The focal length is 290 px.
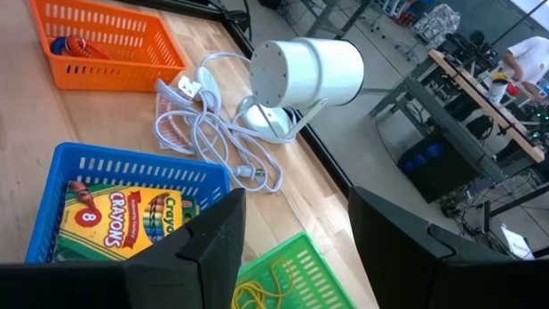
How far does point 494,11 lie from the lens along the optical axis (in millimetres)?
3428

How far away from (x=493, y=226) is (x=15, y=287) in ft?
11.948

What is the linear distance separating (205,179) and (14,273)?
0.281 metres

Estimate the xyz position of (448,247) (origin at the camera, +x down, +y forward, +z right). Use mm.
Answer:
(20, 63, 38)

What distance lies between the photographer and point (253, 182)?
40.1 centimetres

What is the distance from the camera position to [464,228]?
264.3 cm

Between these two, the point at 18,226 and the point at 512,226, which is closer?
the point at 18,226

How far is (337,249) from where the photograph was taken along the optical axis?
417 millimetres

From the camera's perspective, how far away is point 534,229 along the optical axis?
10.889 feet

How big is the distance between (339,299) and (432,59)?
286.7cm

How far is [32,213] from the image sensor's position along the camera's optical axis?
24.7cm

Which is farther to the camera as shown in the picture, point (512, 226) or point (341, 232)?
point (512, 226)

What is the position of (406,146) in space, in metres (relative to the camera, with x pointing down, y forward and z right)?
(-0.081, 3.068, 1.403)

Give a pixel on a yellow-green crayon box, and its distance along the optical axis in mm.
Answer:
(117, 214), 249 mm

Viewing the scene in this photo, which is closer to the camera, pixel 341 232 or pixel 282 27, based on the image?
pixel 341 232

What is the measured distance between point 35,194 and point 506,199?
3932 mm

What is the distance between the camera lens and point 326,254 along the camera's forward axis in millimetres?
400

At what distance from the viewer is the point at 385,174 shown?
2.495m
